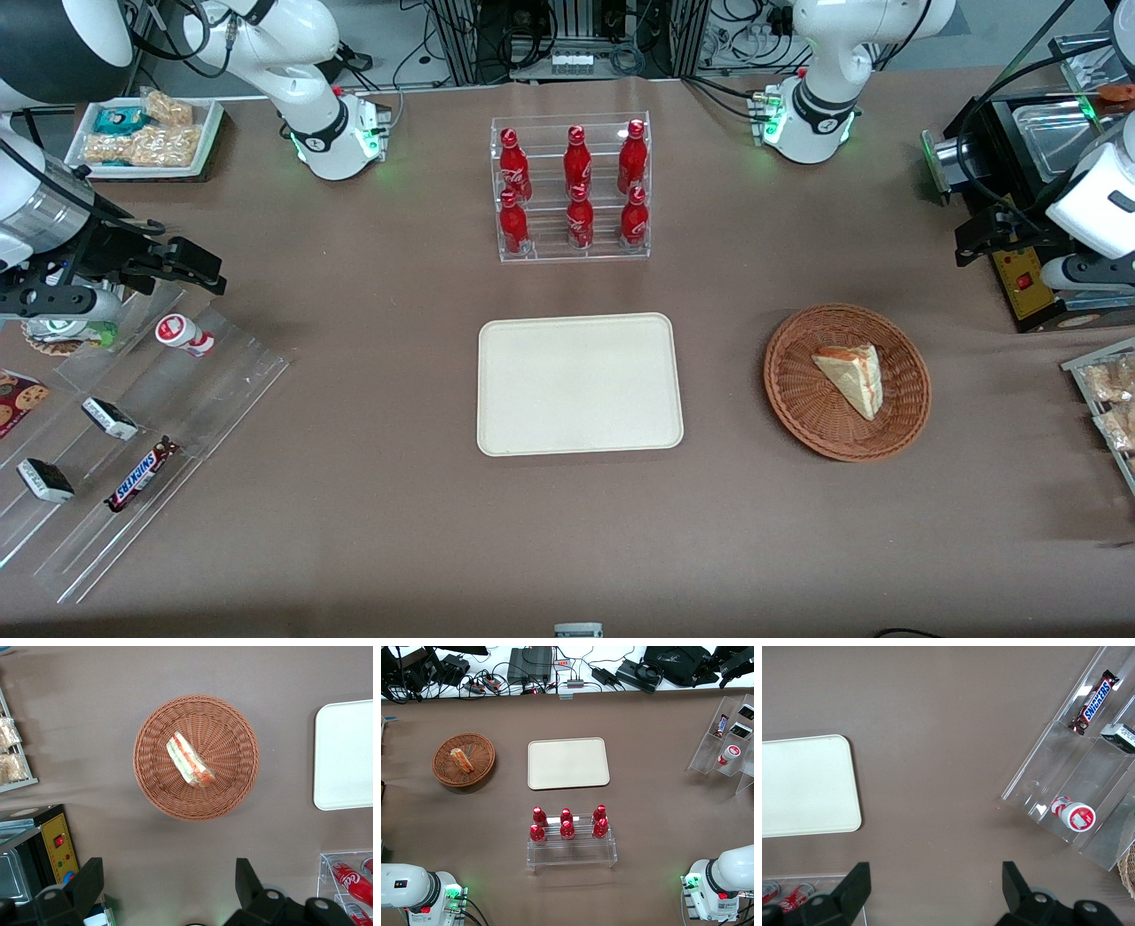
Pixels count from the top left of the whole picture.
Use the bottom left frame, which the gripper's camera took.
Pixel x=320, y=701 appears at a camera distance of fifty-four centimetres.
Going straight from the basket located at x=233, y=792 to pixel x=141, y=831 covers twenty-seven centimetres.
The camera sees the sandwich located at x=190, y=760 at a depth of forty-eight centimetres.
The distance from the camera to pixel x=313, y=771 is fifty-eight centimetres.
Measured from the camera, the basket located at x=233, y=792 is fifty-six centimetres away.
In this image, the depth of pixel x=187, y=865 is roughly sixty-five centimetres.
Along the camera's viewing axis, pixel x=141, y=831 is sixty-three centimetres out.
